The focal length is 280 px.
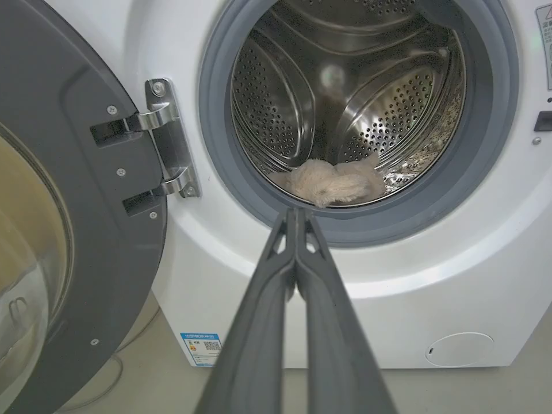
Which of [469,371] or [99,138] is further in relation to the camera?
[469,371]

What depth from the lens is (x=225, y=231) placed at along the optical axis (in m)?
0.40

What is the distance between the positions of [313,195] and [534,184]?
28.6cm

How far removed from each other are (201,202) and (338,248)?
0.643 feet

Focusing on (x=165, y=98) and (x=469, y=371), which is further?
(x=469, y=371)

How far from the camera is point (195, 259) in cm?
40.6

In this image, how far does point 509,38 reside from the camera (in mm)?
233

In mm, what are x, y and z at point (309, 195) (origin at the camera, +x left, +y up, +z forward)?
(-53, 19, 454)

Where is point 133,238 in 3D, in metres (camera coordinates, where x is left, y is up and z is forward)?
(0.149, -0.033, 0.309)

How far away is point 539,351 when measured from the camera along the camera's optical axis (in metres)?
0.51

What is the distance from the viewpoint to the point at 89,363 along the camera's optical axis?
1.077 ft

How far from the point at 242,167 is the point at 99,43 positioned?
18.8cm

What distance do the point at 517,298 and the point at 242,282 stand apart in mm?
406

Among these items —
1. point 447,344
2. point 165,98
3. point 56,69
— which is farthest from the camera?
point 447,344

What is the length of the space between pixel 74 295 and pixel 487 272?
490mm

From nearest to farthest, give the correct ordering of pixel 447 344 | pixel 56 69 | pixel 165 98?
pixel 56 69 < pixel 165 98 < pixel 447 344

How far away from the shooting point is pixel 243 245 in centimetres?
41.1

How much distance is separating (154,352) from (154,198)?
0.48 metres

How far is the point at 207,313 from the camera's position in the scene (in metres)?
0.47

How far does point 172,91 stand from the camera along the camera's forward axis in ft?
0.99

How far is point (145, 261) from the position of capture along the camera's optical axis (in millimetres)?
328

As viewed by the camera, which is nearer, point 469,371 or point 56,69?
point 56,69

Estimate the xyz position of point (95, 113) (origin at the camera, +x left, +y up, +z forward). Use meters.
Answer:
(0.155, 0.080, 0.250)
